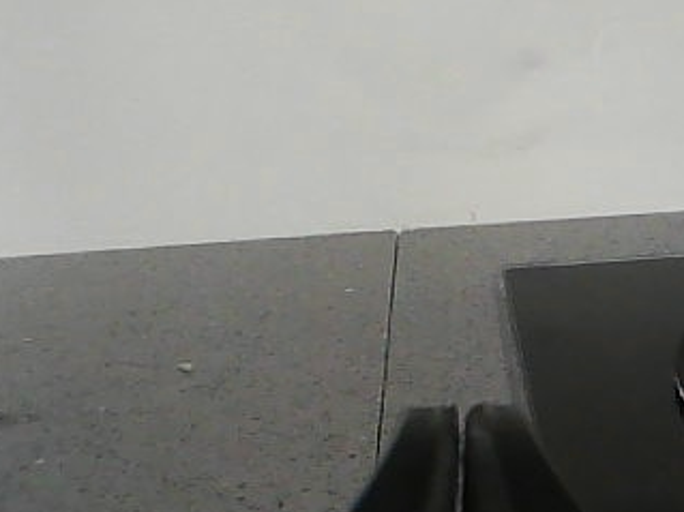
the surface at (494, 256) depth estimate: 23.3 inches.
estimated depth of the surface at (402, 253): 24.0 inches.
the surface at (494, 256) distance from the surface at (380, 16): 6.2 inches.
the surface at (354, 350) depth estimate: 19.2 inches.
